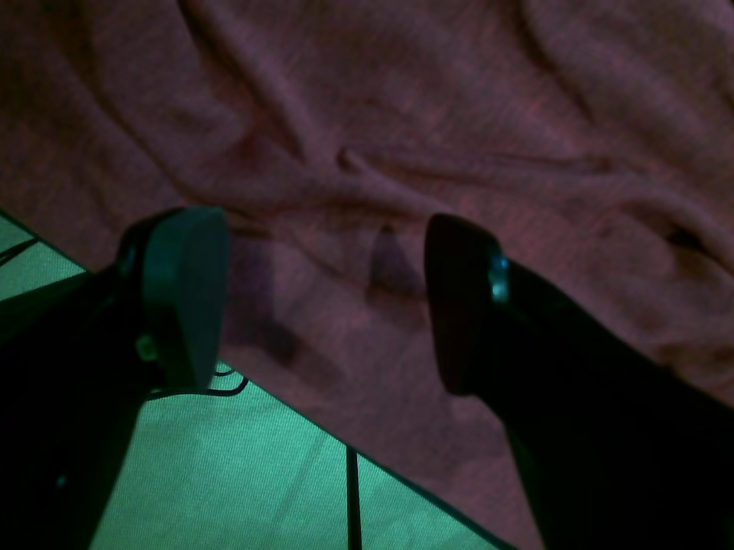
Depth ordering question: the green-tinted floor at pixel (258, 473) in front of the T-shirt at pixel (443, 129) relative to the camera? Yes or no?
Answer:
no
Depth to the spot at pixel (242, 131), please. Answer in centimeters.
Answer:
around 13.4 centimeters
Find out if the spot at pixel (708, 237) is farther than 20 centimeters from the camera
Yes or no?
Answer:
no
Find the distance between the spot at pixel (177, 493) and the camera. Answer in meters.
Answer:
around 1.005 meters
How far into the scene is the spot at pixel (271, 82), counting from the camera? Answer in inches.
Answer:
around 5.1 inches
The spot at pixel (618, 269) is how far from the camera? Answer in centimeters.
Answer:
around 15.3 centimeters
